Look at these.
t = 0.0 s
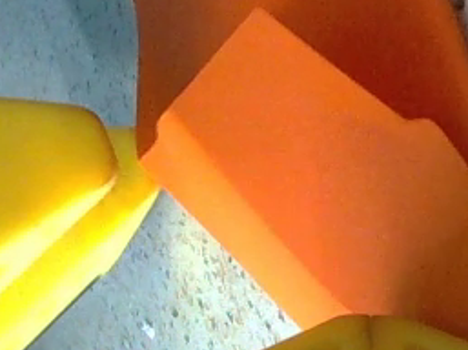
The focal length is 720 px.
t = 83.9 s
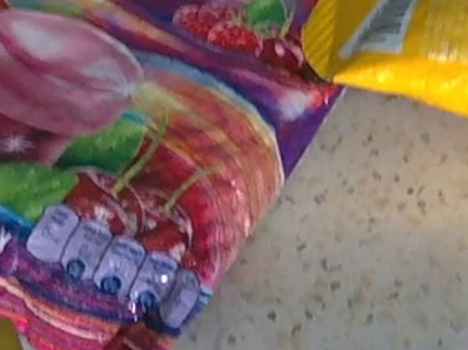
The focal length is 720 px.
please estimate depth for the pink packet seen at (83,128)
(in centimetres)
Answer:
Maybe 17.4 centimetres.
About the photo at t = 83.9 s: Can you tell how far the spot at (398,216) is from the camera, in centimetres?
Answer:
It's roughly 18.5 centimetres from the lens.
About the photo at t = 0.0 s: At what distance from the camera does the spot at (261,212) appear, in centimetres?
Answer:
Roughly 11.0 centimetres from the viewpoint.
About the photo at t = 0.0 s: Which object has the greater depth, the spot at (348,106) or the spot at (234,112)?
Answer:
The more distant is the spot at (234,112).
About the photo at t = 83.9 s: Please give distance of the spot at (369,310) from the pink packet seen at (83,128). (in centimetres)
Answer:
I get 8.0 centimetres.
